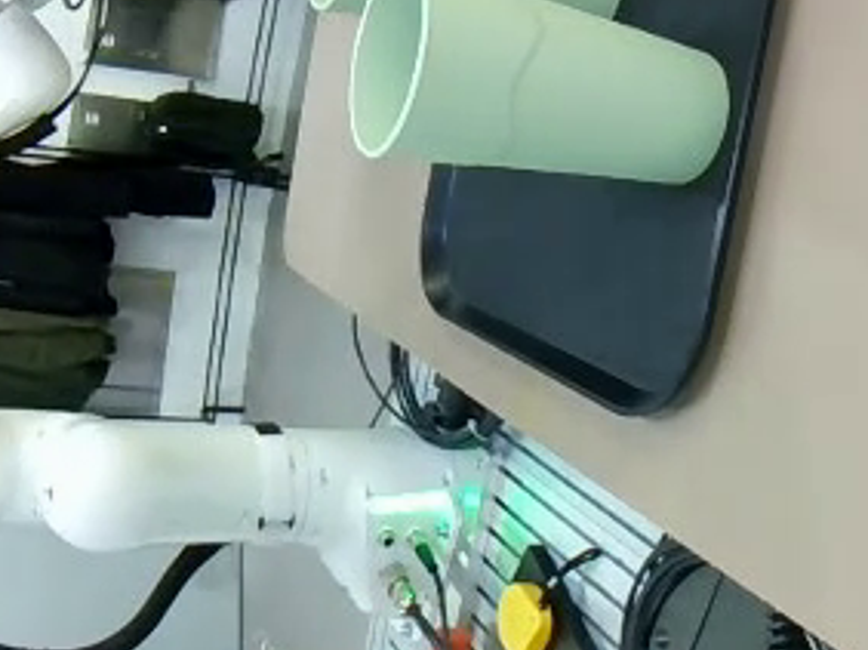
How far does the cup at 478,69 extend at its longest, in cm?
17.0
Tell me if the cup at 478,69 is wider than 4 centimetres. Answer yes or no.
Yes.
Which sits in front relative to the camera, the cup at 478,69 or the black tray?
cup
